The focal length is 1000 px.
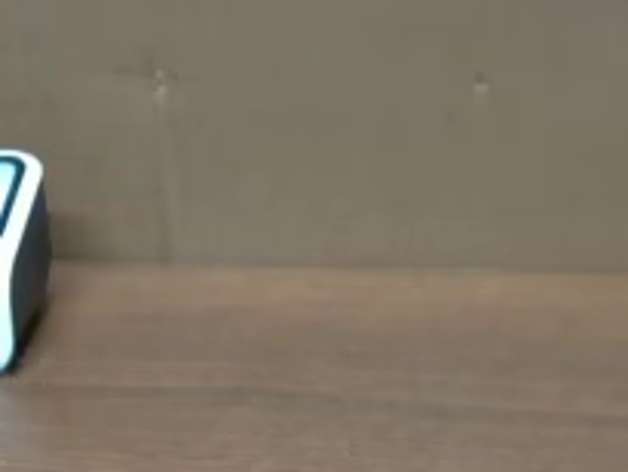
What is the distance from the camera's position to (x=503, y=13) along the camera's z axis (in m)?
0.57

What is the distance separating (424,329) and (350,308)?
4.9 centimetres

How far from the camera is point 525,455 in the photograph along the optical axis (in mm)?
440

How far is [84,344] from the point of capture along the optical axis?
544 mm

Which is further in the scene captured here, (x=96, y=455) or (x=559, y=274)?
(x=559, y=274)

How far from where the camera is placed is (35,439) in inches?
17.95

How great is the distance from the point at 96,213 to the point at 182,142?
0.254ft

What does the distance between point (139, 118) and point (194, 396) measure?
0.20 metres

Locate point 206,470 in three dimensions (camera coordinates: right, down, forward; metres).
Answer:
(-0.048, 0.104, 0.433)

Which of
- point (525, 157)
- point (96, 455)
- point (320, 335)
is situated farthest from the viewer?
point (525, 157)

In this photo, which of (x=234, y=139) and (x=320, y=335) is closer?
(x=320, y=335)

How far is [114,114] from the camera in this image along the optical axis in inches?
24.30

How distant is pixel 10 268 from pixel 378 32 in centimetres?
24.5

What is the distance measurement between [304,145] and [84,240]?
6.39 inches

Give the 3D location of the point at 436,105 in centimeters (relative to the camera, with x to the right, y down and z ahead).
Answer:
(7.0, -7.5, 59.0)

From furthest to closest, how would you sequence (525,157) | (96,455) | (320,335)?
1. (525,157)
2. (320,335)
3. (96,455)

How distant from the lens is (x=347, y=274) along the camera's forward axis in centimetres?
62.5

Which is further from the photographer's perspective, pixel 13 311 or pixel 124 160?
pixel 124 160

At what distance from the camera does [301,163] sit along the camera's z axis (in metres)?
0.61

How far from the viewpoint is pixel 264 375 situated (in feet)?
1.67

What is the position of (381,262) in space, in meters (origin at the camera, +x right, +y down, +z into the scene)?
(0.041, 0.017, 0.629)

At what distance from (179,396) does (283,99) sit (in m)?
0.20

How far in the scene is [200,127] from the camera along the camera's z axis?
61.2cm
